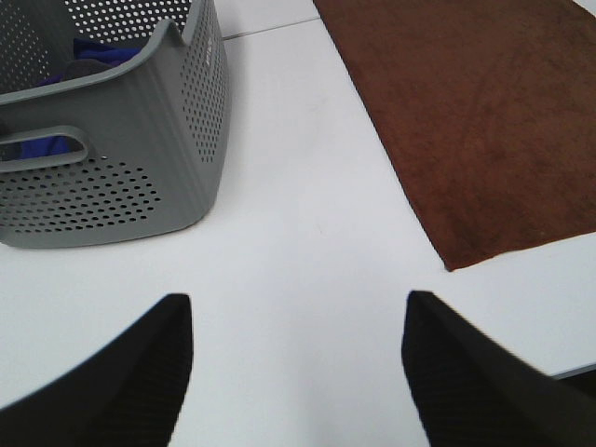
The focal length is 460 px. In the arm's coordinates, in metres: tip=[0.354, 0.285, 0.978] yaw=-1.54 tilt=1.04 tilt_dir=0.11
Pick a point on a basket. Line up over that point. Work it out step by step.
Basket: pixel (130, 158)
Where the gripper would land: below the picture
Gap right in the picture ≈ -0.152 m
Gap up in the picture ≈ 0.217 m
Picture right, in the arm's axes = (cos(yaw), sin(yaw)) = (cos(-1.54), sin(-1.54)) = (0.031, -1.000)
Picture up, in the arm's axes = (-sin(yaw), cos(yaw)) = (1.000, 0.031)
Move = gap right · picture right + gap up · picture up = -0.152 · (0.031, -1.000) + 0.217 · (1.000, 0.031) = (0.212, 0.159) m
New position = tip + move = (0.354, 0.285) + (0.212, 0.159) = (0.566, 0.444) m
Length of the move = √(0.212² + 0.159²) = 0.265 m
Lined up before the move (within 0.02 m)? 0.265 ≥ 0.02, so no
